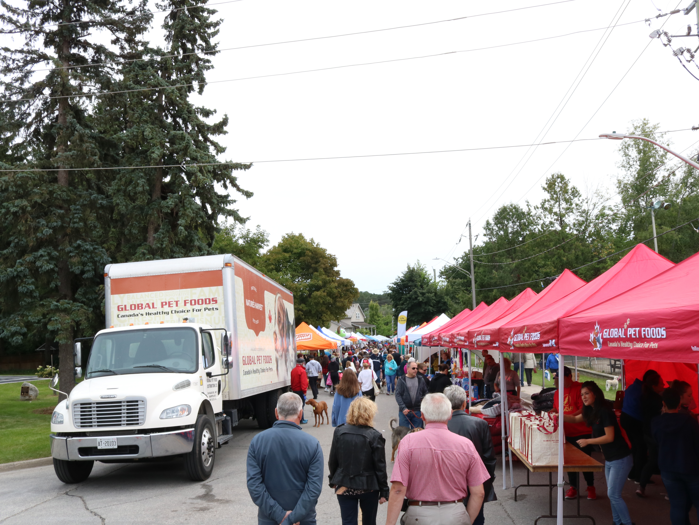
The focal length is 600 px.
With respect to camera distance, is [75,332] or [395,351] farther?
[395,351]

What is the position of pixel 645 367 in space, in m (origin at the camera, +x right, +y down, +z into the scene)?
(5.59, 1.98, 11.40)

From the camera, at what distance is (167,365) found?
10.2 m

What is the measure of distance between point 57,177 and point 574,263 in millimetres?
46629

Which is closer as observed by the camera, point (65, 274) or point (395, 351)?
point (65, 274)

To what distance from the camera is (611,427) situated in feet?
21.1

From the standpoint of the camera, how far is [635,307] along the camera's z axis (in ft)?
17.5

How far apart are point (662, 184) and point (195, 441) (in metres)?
50.3

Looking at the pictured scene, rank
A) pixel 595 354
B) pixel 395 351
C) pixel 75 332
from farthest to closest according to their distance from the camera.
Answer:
pixel 395 351
pixel 75 332
pixel 595 354

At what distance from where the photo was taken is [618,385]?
70.9 ft

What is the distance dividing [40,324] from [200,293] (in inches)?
513

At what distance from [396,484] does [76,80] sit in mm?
21666

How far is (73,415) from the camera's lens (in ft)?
30.1

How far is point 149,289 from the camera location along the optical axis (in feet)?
38.0

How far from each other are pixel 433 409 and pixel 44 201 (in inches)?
802

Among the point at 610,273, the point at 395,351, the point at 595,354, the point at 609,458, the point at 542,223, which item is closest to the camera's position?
the point at 595,354

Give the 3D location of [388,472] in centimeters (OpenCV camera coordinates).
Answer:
(67, 363, 1042)

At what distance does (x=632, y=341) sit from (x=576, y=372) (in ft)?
23.9

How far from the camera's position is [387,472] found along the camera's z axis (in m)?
9.57

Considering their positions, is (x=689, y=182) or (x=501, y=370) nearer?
(x=501, y=370)

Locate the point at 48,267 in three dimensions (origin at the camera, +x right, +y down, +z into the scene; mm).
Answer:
(-10259, 181, 20578)

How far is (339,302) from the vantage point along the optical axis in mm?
58406

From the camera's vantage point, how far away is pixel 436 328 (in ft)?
86.6
